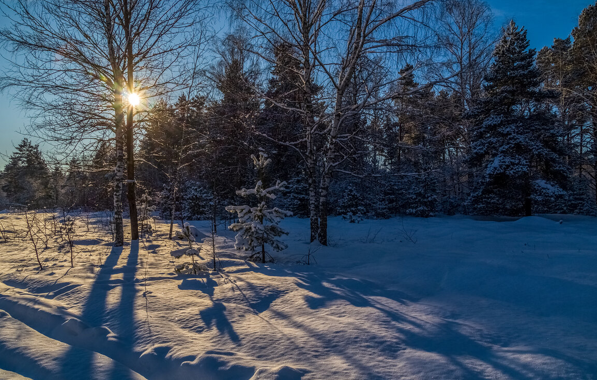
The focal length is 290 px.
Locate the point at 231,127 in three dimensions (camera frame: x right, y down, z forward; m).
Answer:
(-3.95, -3.67, 16.77)

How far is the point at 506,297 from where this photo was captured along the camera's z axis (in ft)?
12.5

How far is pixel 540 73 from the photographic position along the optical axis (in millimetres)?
14736

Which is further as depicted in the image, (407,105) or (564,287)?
(407,105)

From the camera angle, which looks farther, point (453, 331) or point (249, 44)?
point (249, 44)

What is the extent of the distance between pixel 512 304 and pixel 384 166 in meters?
13.4

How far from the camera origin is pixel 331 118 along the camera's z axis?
762 cm

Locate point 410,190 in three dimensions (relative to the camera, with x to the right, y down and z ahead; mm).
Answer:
(7062, 36, 18223)

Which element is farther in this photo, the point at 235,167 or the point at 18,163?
the point at 18,163

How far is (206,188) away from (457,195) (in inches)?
762

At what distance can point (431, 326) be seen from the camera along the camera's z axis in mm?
2948

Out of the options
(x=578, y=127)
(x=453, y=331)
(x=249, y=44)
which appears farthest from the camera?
(x=578, y=127)

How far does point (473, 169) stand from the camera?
1680cm

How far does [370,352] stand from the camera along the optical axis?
94.1 inches

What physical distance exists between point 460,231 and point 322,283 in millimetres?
6394

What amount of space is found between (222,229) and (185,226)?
246 inches

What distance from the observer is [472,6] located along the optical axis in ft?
49.8

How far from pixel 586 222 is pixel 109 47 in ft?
59.0

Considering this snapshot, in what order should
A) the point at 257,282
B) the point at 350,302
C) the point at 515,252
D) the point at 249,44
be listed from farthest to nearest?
the point at 249,44, the point at 515,252, the point at 257,282, the point at 350,302

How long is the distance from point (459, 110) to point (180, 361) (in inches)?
789

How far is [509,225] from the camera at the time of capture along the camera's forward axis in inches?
405

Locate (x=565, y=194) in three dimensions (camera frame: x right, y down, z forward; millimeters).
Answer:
(12548, 222, 13635)

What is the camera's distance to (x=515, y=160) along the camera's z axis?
14086 mm
